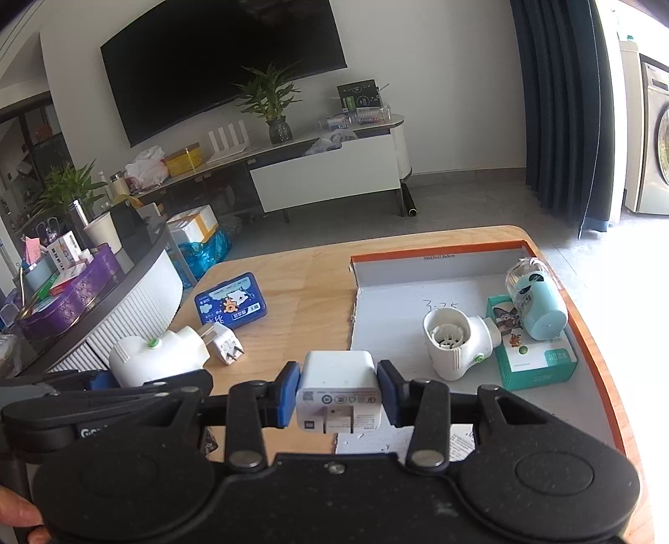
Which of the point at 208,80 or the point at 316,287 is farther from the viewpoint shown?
the point at 208,80

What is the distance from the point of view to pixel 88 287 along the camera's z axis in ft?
1.501

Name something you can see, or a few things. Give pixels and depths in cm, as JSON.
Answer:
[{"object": "white charger", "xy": [339, 389], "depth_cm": 11.2}, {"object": "shallow cardboard box", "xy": [439, 268], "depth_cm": 36.5}, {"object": "orange-rimmed box", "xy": [481, 282], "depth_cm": 35.0}]

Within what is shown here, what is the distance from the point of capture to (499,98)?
46.43 inches

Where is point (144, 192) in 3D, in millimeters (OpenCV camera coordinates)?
(-1007, -531, 1352)

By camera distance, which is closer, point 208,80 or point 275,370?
point 275,370

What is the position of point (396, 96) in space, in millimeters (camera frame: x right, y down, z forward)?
(292, -959, 1277)

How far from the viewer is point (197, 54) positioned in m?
1.105

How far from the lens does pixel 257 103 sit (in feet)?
3.864

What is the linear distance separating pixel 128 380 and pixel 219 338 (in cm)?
17.8

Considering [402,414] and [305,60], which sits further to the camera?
[305,60]

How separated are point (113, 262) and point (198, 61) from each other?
49.97 inches

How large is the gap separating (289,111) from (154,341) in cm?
152.9

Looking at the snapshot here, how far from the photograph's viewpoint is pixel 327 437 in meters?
0.250

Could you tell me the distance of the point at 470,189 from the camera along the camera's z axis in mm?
1443

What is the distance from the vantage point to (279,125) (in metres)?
1.246

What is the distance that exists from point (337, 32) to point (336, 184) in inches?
30.58

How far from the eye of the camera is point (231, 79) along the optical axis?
1.207 meters
